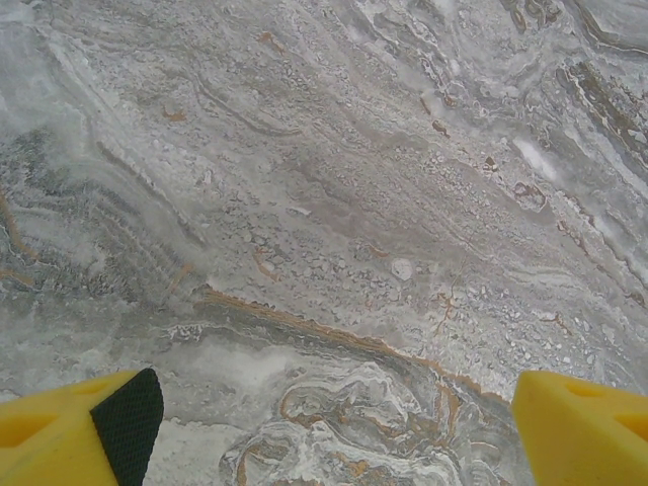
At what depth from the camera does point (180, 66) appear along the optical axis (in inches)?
6.91

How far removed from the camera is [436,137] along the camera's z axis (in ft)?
0.688

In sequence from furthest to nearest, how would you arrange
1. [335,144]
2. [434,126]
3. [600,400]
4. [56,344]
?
1. [434,126]
2. [335,144]
3. [56,344]
4. [600,400]

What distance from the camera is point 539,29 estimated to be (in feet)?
0.855

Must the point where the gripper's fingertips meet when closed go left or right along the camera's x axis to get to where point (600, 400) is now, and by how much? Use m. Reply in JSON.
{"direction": "right", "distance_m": 0.049}

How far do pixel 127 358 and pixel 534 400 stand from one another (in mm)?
129

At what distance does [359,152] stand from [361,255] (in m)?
0.051

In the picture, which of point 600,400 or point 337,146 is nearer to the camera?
point 600,400

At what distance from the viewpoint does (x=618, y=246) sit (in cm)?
23.1

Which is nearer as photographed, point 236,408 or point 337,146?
point 236,408

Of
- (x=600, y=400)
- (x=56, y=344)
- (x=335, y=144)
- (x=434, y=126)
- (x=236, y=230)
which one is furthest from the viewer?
(x=434, y=126)

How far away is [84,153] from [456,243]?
0.168 m

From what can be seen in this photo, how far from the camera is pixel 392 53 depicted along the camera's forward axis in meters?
0.215

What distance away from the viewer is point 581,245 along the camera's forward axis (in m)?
0.222

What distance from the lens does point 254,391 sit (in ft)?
0.494

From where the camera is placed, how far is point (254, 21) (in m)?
0.193

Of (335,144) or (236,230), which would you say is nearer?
(236,230)

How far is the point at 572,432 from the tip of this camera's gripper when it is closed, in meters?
0.048

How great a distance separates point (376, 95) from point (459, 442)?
16.9cm

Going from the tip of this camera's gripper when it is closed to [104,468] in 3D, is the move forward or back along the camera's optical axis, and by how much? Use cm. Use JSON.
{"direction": "back", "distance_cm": 2.0}

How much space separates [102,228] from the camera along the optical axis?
14.9 cm

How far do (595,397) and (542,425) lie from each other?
1.3 centimetres

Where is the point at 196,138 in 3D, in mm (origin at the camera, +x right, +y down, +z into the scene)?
(-56, -45, 169)

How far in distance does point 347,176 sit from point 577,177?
0.486 ft

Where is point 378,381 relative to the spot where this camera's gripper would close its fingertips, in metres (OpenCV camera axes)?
(0.019, 0.023, 0.073)

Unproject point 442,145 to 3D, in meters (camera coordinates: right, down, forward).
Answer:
(0.060, -0.052, 0.210)

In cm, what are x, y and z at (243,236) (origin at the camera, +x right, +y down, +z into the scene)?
(-3.5, -0.3, 16.5)
